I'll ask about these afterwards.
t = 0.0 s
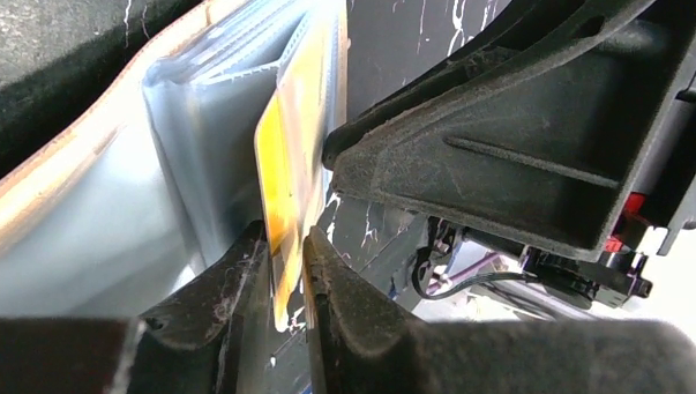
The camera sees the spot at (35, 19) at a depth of 8cm.
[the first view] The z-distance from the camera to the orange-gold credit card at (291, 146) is 14cm.
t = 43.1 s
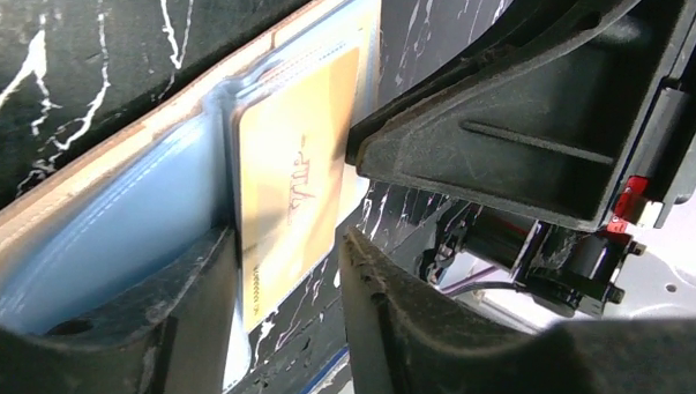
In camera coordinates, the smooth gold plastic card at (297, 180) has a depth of 15cm.
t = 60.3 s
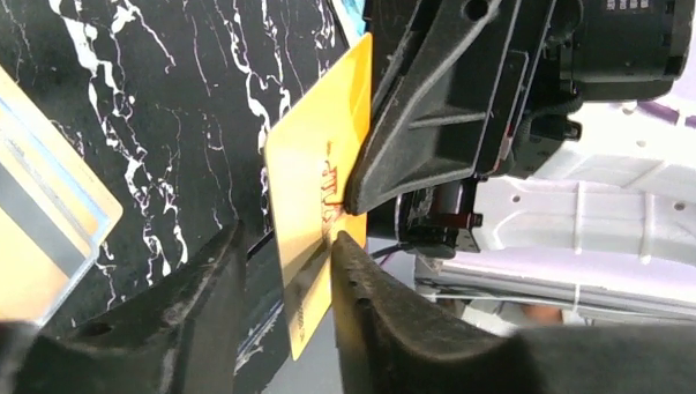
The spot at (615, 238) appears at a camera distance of 44cm.
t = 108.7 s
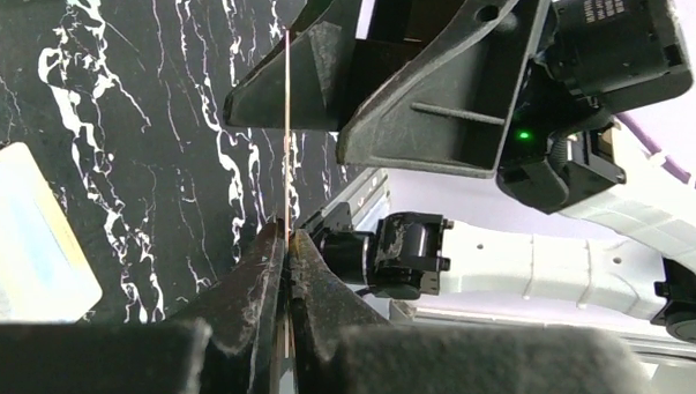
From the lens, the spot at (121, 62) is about 31cm away.
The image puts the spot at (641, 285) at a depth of 48cm.
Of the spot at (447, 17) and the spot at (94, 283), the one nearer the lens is the spot at (447, 17).
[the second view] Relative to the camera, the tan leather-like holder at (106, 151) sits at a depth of 9cm.
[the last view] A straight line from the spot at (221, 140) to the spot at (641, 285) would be 39cm long.
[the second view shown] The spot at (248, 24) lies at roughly 12cm from the camera.
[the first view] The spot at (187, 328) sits 7cm from the camera.
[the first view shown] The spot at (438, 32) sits 26cm from the camera.
